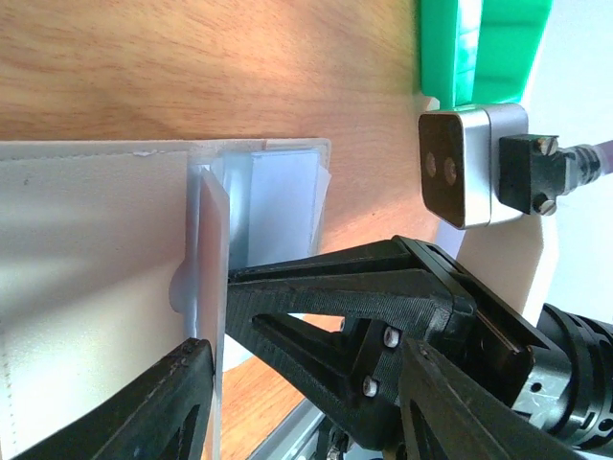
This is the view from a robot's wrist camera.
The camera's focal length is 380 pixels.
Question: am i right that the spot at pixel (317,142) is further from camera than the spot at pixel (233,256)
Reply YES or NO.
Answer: YES.

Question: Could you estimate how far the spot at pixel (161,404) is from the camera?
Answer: 6.9 cm.

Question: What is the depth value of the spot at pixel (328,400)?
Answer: 13.5 cm.

